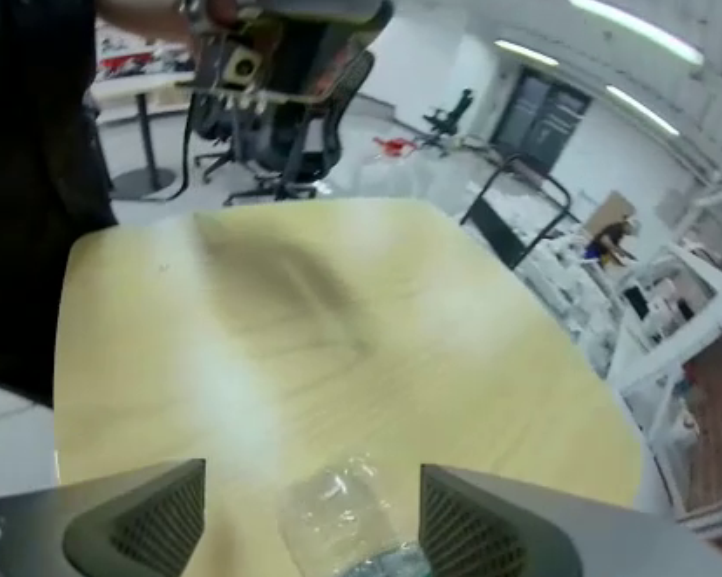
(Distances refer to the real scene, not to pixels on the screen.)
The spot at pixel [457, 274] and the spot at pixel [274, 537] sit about 0.42 m from each other.
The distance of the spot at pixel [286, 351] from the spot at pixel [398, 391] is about 0.12 m.
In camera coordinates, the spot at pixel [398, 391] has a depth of 0.25 m.
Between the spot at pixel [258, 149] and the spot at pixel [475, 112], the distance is 6.17 m.
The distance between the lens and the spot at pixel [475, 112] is 5.41 m.
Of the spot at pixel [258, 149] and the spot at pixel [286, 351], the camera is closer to the spot at pixel [286, 351].
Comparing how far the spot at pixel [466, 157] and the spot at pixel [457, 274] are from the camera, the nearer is the spot at pixel [457, 274].
